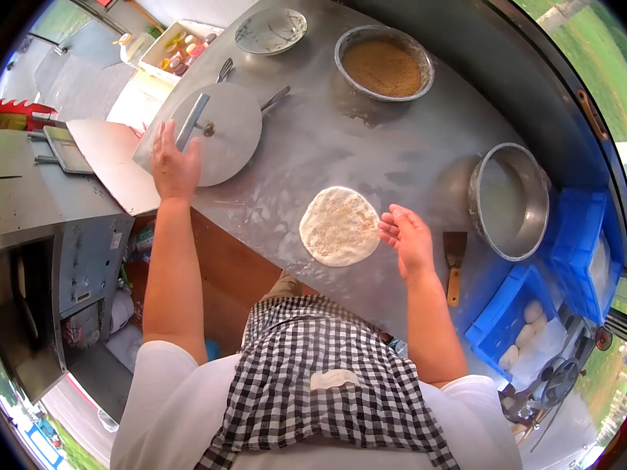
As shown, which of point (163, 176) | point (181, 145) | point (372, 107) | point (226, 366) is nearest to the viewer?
point (226, 366)

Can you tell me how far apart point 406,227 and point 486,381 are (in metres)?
0.295

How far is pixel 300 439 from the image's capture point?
5.07 inches

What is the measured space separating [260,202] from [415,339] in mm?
413

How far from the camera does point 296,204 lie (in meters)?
0.516

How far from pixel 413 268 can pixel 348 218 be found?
0.186m

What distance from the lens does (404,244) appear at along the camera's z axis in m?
0.385

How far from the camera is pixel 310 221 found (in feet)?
1.687

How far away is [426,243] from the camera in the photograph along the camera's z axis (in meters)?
0.384

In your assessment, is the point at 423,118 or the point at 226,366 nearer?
the point at 226,366

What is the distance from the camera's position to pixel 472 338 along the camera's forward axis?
1.649 feet

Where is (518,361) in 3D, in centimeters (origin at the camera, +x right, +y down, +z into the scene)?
(73.7, 45.0, 54.2)

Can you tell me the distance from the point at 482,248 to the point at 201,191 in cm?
71.8

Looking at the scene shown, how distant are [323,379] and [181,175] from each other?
351 mm

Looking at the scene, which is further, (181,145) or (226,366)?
(181,145)

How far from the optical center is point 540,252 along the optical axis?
1.761 ft

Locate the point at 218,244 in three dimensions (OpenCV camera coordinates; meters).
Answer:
(-0.605, 0.054, 1.448)

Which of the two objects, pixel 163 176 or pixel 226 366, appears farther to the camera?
pixel 163 176

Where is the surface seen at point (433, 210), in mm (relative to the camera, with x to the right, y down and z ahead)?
(281, -61, 516)

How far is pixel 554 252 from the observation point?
18.10 inches

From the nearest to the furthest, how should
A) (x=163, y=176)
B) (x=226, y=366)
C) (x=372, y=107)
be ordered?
(x=226, y=366) < (x=163, y=176) < (x=372, y=107)

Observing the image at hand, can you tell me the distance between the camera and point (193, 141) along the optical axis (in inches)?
14.78

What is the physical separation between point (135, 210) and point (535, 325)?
1590mm
